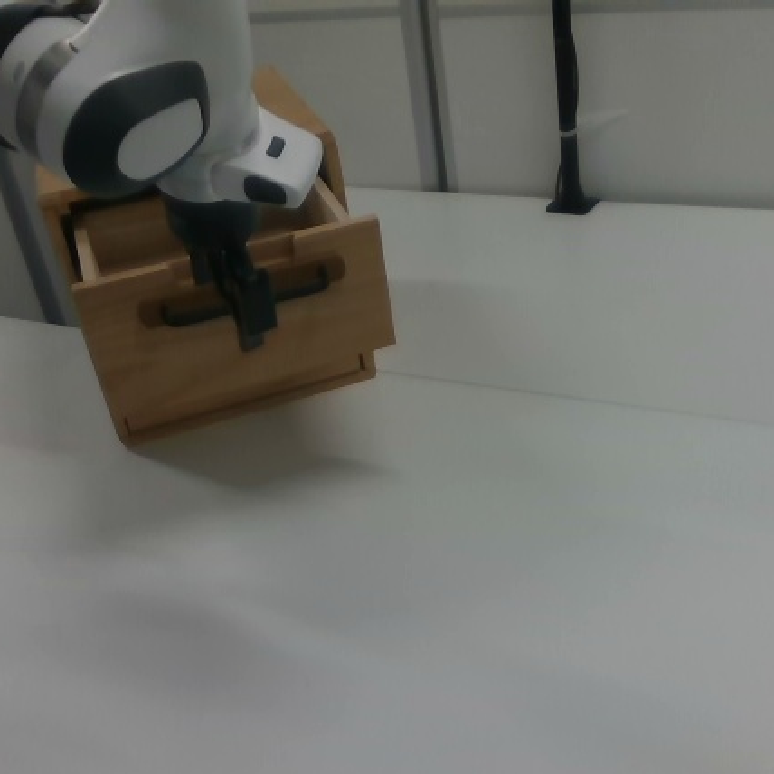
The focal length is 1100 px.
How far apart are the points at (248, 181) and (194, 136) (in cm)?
7.8
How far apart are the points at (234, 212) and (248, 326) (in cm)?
9.7
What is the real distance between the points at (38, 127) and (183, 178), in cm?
13.3
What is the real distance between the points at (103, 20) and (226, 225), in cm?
19.9
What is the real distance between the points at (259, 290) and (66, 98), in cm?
24.2
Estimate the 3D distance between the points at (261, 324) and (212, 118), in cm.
19.5
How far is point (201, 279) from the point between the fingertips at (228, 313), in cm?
4.5
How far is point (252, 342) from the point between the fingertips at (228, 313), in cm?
5.9
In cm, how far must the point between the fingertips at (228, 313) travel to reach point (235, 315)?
7.1
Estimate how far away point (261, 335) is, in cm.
94.8
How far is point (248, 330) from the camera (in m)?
0.907
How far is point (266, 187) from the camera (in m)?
0.813
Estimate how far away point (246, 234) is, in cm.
88.0
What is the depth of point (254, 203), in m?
0.869
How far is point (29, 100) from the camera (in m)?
0.693
